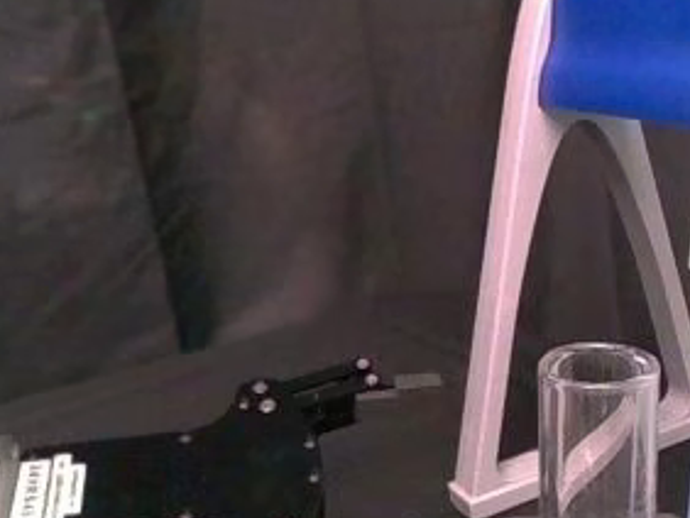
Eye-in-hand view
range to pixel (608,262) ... 884 millimeters.
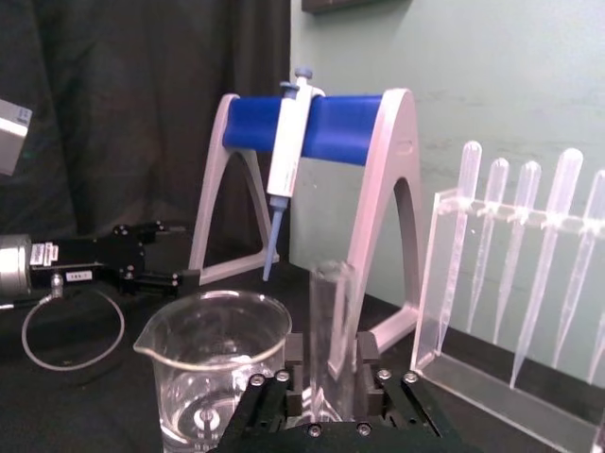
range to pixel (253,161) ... 574 millimeters.
